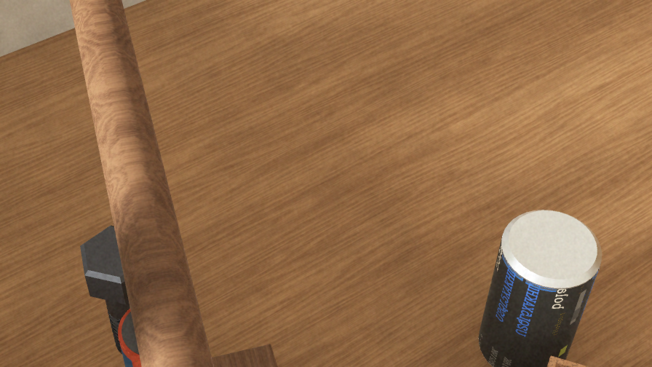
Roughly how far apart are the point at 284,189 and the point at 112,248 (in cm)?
38.7

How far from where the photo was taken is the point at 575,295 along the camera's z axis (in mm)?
656

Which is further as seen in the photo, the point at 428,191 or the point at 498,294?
the point at 428,191

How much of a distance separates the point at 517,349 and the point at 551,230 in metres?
0.091

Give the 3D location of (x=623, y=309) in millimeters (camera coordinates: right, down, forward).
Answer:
(230, 97, 780)

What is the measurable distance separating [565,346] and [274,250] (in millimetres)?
241

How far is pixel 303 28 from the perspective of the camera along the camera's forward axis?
998 millimetres

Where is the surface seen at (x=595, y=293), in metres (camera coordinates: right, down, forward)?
(0.211, 0.086, 0.790)

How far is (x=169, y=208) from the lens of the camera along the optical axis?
366 mm

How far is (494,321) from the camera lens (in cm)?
70.7

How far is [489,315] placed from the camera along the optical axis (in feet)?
2.340

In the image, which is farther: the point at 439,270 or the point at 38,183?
the point at 38,183

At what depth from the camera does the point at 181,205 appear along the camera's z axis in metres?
0.841

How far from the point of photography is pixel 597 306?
78.1 cm

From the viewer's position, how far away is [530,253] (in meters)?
0.659

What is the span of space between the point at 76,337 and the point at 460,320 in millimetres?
289

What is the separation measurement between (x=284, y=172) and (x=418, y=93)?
15.8 cm

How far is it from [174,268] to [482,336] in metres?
0.435

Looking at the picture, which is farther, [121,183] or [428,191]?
[428,191]

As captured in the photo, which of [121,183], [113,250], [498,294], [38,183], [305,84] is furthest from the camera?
[305,84]

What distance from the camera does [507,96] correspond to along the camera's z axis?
939 mm

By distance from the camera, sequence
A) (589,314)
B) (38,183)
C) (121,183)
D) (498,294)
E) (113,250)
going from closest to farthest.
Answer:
(121,183) < (113,250) < (498,294) < (589,314) < (38,183)

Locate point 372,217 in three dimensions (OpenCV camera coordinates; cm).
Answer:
(3.9, 2.8, 83.7)
